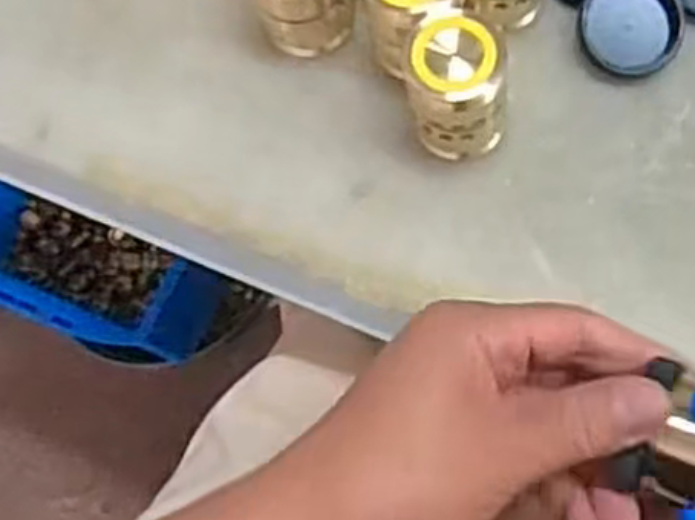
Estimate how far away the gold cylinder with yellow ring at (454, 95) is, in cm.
41.6
